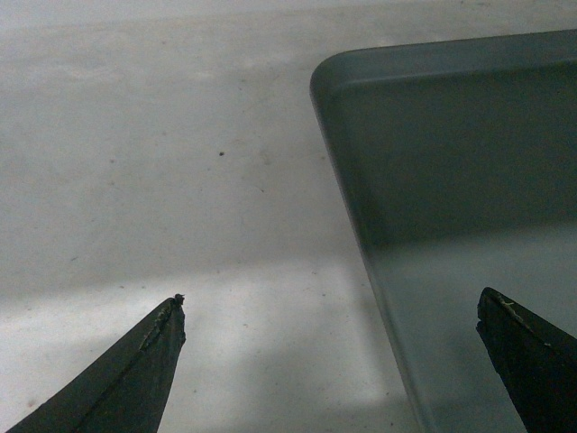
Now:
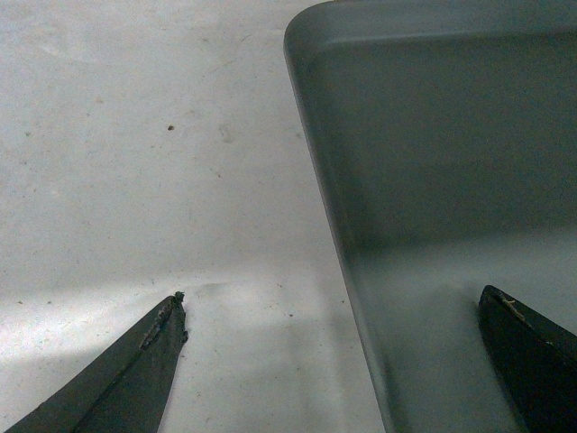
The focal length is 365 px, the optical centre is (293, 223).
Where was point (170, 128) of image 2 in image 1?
[221, 154]
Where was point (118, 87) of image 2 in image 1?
[177, 121]
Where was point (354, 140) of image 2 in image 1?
[368, 160]
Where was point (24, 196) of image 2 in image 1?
[115, 208]
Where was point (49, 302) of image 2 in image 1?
[143, 286]
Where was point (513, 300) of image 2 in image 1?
on the gripper
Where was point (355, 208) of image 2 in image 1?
[370, 213]
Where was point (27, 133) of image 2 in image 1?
[111, 161]
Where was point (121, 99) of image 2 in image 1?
[180, 131]
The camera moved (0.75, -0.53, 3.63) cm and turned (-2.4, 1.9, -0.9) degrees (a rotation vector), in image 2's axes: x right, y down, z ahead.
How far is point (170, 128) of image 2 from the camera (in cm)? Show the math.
Match in image 1: (221, 154)
Lens distortion: small
Corrected for the turn = (221, 154) rotated by (2.4, -1.9, 0.9) degrees = (209, 136)
Disparity in x = 209 - 170 = 39 px
Pixels from centre = 209 - 293 = -84 px
Depth = (focal length × move right - pixels from centre × move ahead) / disparity = (365 × 0.75 - (-84) × 3.63) / 39 = (273.75 - (-304.92)) / 39 = 578.67 / 39 = 14.8 cm
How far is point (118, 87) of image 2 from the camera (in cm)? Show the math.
Match in image 1: (177, 121)
Lens distortion: small
Corrected for the turn = (177, 121) rotated by (2.4, -1.9, 0.9) degrees = (164, 101)
Disparity in x = 164 - 118 = 46 px
Pixels from centre = 164 - 293 = -129 px
Depth = (focal length × move right - pixels from centre × move ahead) / disparity = (365 × 0.75 - (-129) × 3.63) / 46 = (273.75 - (-468.27)) / 46 = 742.02 / 46 = 16.1 cm
